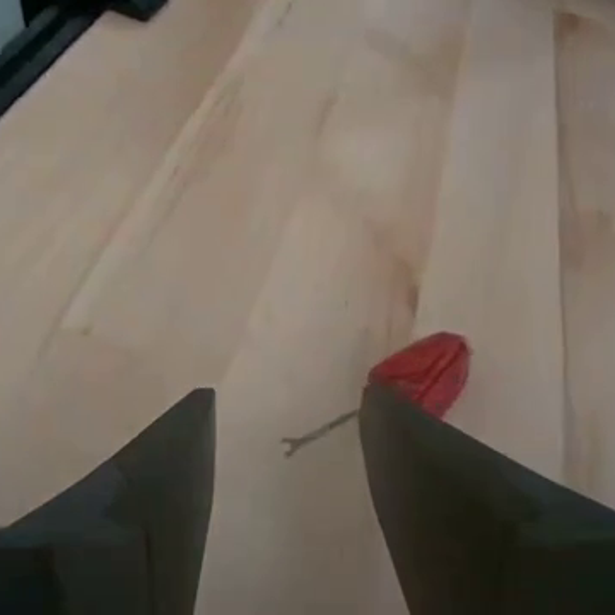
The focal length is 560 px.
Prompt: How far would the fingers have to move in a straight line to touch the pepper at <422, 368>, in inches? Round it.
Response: 2 inches

